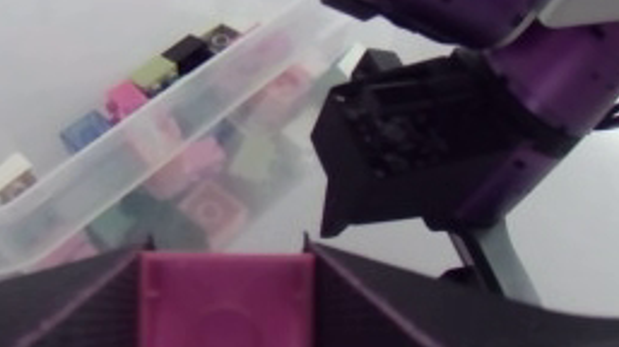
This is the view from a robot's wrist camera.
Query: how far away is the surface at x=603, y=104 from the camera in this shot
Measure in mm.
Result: 177 mm.
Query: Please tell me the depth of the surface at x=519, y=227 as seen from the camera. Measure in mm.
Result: 353 mm.
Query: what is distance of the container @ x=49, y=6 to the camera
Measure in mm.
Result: 286 mm.
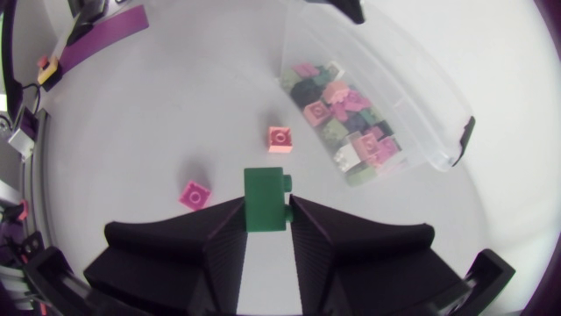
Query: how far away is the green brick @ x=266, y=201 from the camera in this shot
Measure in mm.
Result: 97 mm.
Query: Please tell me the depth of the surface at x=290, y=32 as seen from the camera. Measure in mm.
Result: 245 mm.
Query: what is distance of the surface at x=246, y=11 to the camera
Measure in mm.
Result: 484 mm.
